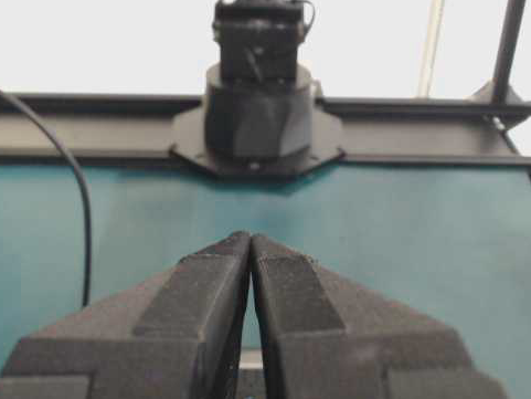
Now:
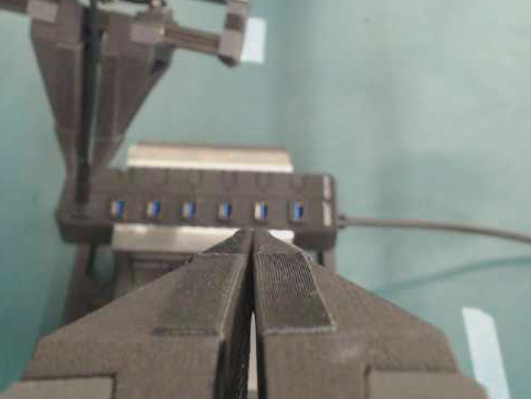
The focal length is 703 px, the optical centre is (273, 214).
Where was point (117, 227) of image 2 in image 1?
out of view
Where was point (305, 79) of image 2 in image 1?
hidden
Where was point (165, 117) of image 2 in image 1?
hidden
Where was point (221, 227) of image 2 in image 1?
out of view
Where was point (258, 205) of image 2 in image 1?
out of view
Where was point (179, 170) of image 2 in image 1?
hidden
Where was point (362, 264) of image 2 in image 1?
out of view
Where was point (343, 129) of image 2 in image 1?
hidden
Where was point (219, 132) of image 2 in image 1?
hidden
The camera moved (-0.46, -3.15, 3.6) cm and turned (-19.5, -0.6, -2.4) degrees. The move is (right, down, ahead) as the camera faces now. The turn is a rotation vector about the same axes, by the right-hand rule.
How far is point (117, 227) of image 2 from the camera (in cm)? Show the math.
Same point in image 1: out of view, so can't triangulate
Depth by eye ~ 39.8 cm
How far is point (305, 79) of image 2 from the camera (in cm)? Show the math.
Same point in image 1: hidden, so can't triangulate
Depth by eye ~ 57.2 cm
